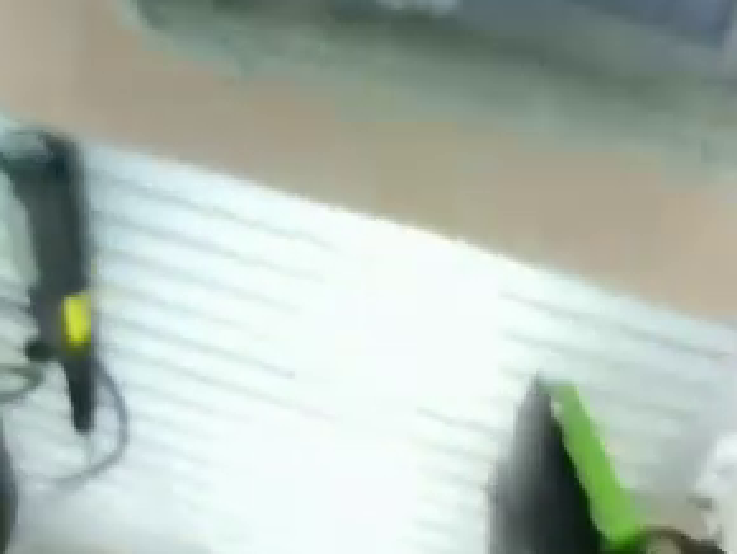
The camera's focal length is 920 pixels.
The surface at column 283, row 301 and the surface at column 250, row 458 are 16 cm apart.
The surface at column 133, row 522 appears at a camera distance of 81 cm.
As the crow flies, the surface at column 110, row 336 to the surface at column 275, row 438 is 15 cm.
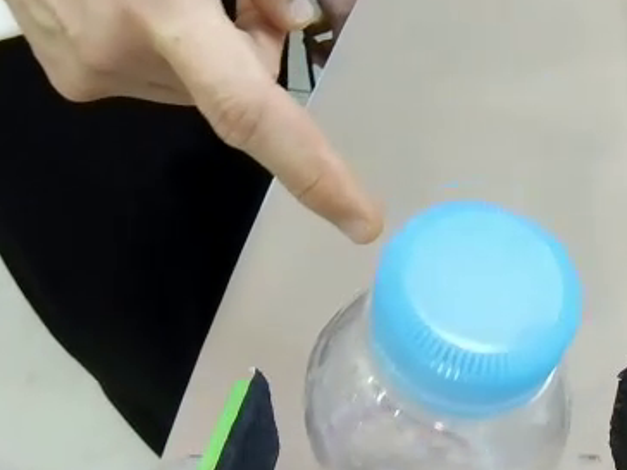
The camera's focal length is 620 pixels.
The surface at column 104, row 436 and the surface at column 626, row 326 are 110 cm apart.
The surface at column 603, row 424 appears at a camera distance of 24 cm.
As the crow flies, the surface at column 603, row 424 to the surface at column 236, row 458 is 19 cm.
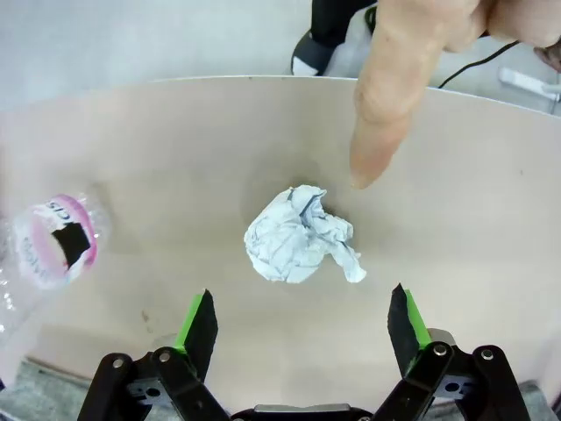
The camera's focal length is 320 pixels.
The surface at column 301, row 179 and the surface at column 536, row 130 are 18 cm apart.
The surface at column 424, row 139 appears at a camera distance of 18 cm.
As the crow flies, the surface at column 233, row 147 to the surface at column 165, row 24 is 103 cm.
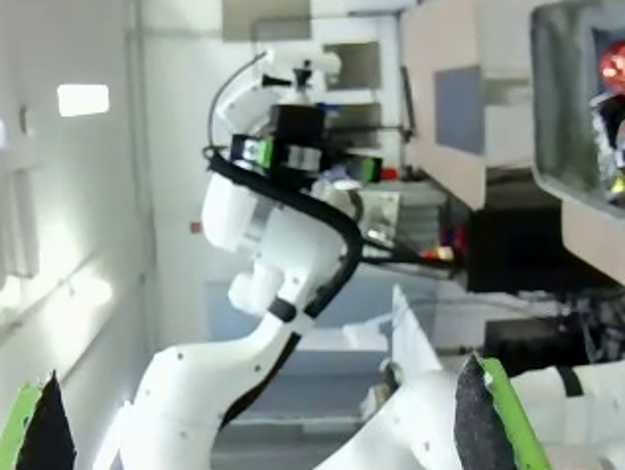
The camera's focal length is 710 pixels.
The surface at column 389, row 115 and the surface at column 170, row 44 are 208 cm apart.
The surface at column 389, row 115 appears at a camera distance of 642 cm.
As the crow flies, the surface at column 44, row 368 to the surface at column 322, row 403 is 253 cm.
